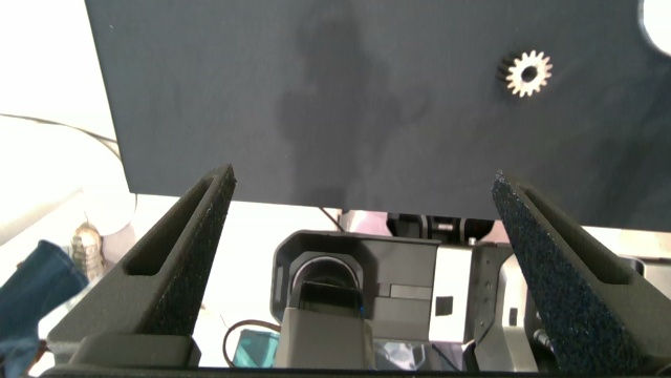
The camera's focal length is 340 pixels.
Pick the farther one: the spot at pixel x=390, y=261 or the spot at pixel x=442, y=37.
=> spot at pixel x=390, y=261
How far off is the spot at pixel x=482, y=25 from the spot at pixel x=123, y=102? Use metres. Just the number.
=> 0.376
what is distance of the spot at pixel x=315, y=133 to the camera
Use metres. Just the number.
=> 0.375
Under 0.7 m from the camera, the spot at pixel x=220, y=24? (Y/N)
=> Y
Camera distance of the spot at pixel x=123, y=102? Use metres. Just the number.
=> 0.361
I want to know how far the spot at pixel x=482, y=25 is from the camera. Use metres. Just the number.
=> 0.325
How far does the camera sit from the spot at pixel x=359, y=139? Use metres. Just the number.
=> 0.378
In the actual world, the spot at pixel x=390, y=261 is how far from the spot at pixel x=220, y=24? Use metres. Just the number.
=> 0.360
